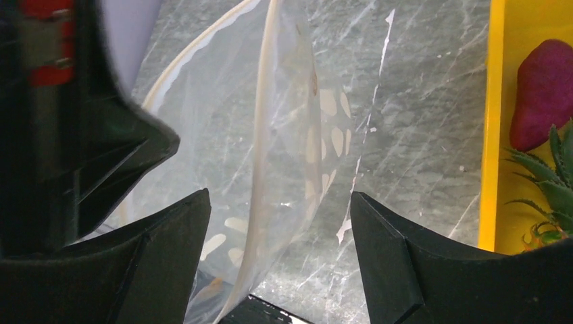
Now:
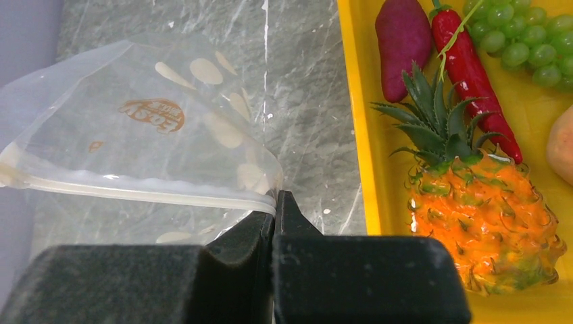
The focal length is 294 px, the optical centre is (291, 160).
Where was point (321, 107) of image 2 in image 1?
[431, 135]
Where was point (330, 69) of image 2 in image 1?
[449, 99]
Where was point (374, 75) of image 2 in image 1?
[504, 119]
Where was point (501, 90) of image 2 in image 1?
out of view
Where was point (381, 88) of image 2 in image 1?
[507, 133]
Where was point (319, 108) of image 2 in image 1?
[428, 135]
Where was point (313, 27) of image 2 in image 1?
[438, 52]
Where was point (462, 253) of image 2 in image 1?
out of view
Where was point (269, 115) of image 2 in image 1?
[373, 129]
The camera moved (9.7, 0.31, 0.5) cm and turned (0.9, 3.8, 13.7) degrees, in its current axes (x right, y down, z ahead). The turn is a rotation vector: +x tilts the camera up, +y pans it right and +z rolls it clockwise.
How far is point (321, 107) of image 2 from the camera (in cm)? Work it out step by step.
Same point in image 1: (431, 135)
Lens distortion: small
Without the rotation = (431, 135) rotated by (-0.9, -3.8, -13.7) degrees = (399, 111)
Disparity in x = 399 − 321 = 78 px
Pixels from centre = 399 − 291 = 108 px
Depth = (focal length × move right − pixels from centre × move ahead) ÷ disparity = (294 × 9.7 − 108 × 0.5) ÷ 78 = (2851.8 − 54) ÷ 78 = 2797.8 ÷ 78 = 35.9 cm
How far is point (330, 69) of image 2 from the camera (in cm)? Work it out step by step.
Same point in image 1: (449, 99)
Lens distortion: small
Without the rotation = (449, 99) rotated by (-0.9, -3.8, -13.7) degrees = (407, 73)
Disparity in x = 407 − 330 = 77 px
Pixels from centre = 407 − 291 = 116 px
Depth = (focal length × move right − pixels from centre × move ahead) ÷ disparity = (294 × 9.7 − 116 × 0.5) ÷ 77 = (2851.8 − 58) ÷ 77 = 2793.8 ÷ 77 = 36.3 cm
